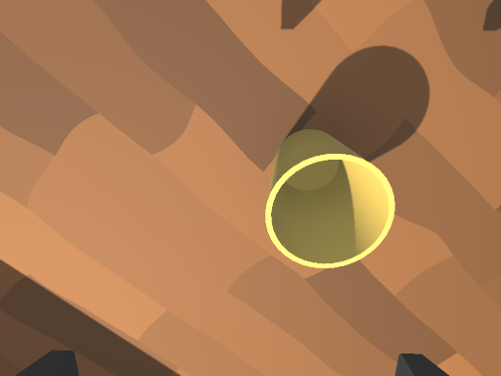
> In the approach direction, what's the distance between the fingertips and the cup? Round it.
15 cm
> What planar move lines the claw up with the surface at 96,172, no forward motion? Round it.
10 cm to the left and 0 cm up
> Looking at this frame, how far are the fingertips from the surface at 448,344? Round it.
30 cm
> tcp to the surface at 108,323 along the approach axis, how far
Round it.
17 cm
> How far sideways must you move the gripper to be aligned with the cup? Round it.
5 cm to the right
> What distance is the surface at 96,172 from the camera at? Round it.
28 cm
